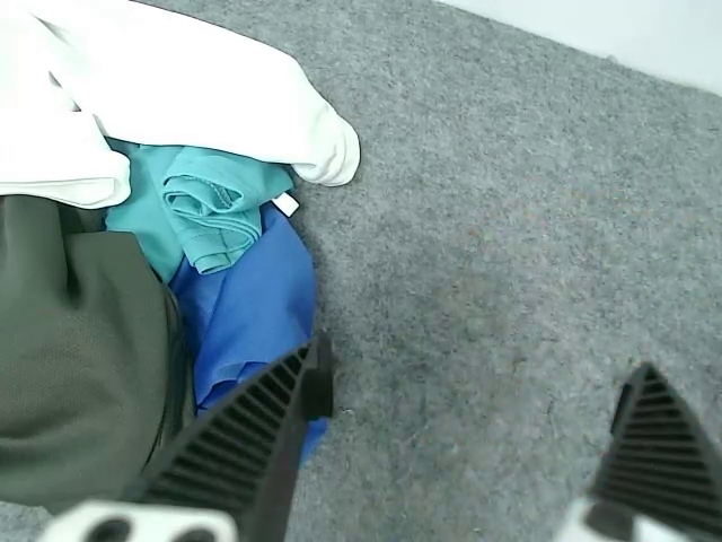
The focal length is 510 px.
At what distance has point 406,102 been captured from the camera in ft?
1.28

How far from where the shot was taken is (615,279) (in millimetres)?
380

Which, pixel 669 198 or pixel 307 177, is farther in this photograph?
pixel 669 198

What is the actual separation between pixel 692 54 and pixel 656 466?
1.571 ft

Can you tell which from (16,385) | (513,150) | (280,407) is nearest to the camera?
(280,407)

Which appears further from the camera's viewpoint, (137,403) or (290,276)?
(290,276)

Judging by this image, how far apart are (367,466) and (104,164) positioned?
21.5 cm

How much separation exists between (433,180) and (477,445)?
0.18 meters

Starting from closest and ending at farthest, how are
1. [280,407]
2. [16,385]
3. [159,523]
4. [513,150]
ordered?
[159,523] → [280,407] → [16,385] → [513,150]

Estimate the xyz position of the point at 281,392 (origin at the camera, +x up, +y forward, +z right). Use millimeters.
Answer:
(-26, 110, -17)

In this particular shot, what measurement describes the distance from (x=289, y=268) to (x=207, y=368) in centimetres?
6.5

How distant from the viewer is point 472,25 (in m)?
0.43

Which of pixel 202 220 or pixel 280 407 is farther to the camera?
pixel 202 220

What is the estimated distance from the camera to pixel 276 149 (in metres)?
0.28

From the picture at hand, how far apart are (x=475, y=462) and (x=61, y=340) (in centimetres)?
23.6

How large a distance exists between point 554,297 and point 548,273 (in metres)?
0.02

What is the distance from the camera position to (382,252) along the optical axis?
344mm

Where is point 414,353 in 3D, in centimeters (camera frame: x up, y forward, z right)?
(-5.2, 32.6, 3.5)

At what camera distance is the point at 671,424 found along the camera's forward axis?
9.4 cm

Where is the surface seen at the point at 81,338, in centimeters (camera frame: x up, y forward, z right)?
(-2.7, 20.6, -11.2)

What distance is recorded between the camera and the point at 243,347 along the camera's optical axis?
0.23 m

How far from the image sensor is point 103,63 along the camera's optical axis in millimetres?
262

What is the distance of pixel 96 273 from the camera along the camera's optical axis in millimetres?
224
